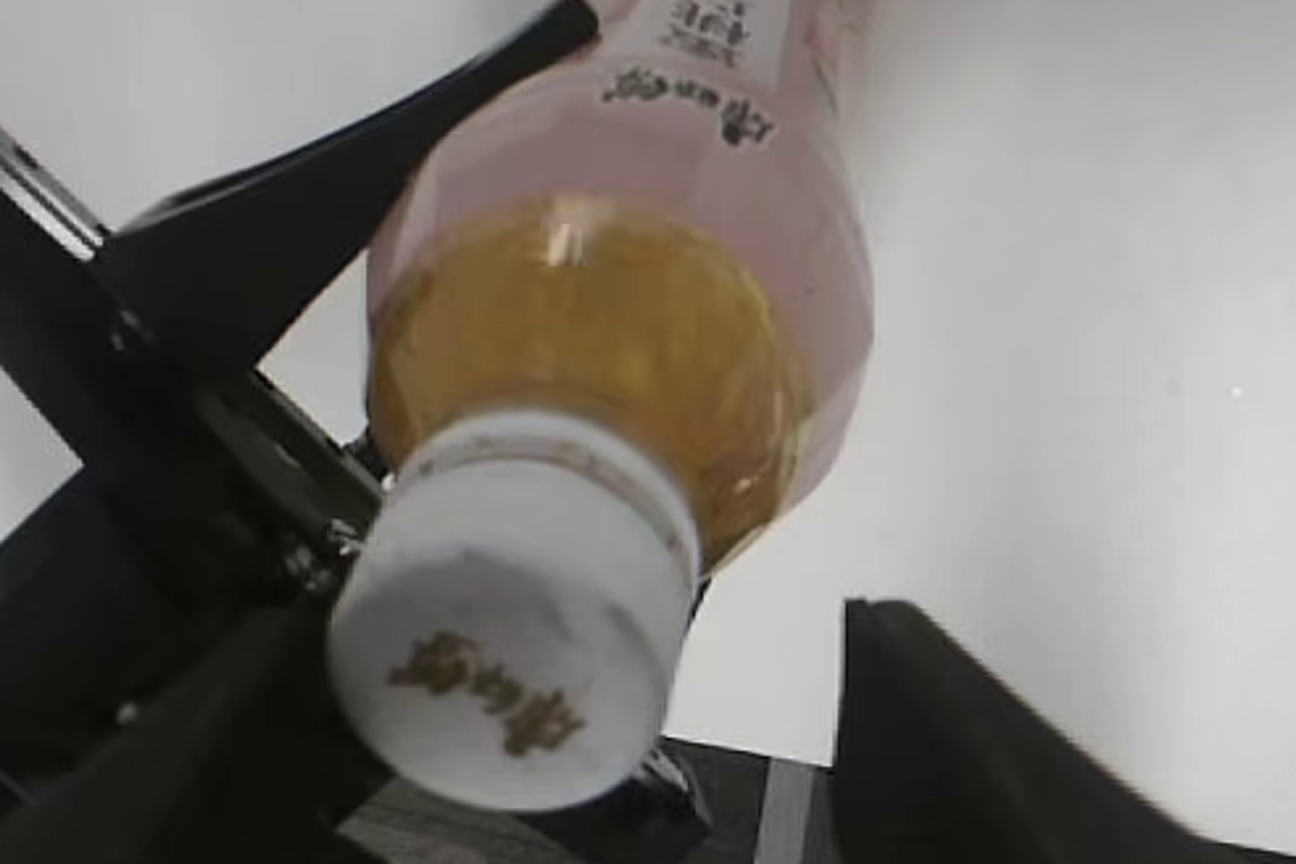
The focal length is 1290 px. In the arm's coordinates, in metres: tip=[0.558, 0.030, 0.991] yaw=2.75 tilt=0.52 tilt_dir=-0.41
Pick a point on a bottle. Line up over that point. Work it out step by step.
Bottle: at (620, 272)
Spot straight below the gripper: (576, 700)
Offset right in the image ≈ -0.004 m
Offset up in the image ≈ 0.037 m
Image right, in the arm's axes = (cos(yaw), sin(yaw)) = (cos(2.75), sin(2.75)) = (-0.924, 0.382)
Image up, in the arm's axes = (-sin(yaw), cos(yaw)) = (-0.382, -0.924)
Move = offset right * image right + offset up * image up = -0.004 * (-0.924, 0.382) + 0.037 * (-0.382, -0.924) = (-0.010, -0.036) m
New position = tip + move = (0.558, 0.030) + (-0.010, -0.036) = (0.548, -0.006) m
Length of the move = sqrt((-0.010)^2 + (-0.036)^2) = 0.037 m
Already lined up (within 0.02 m)? 0.037 >= 0.02, so no
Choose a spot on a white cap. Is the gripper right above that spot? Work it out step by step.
White cap: at (509, 622)
Spot straight below the gripper: (576, 700)
Offset right in the image ≈ 0.004 m
Offset up in the image ≈ 0.019 m
Image right, in the arm's axes = (cos(yaw), sin(yaw)) = (cos(2.75), sin(2.75)) = (-0.924, 0.382)
Image up, in the arm's axes = (-sin(yaw), cos(yaw)) = (-0.382, -0.924)
Move = offset right * image right + offset up * image up = 0.004 * (-0.924, 0.382) + 0.019 * (-0.382, -0.924) = (-0.011, -0.016) m
New position = tip + move = (0.558, 0.030) + (-0.011, -0.016) = (0.547, 0.014) m
Length of the move = sqrt((-0.011)^2 + (-0.016)^2) = 0.019 m
Lined up (within 0.02 m)? 0.019 < 0.02, so yes
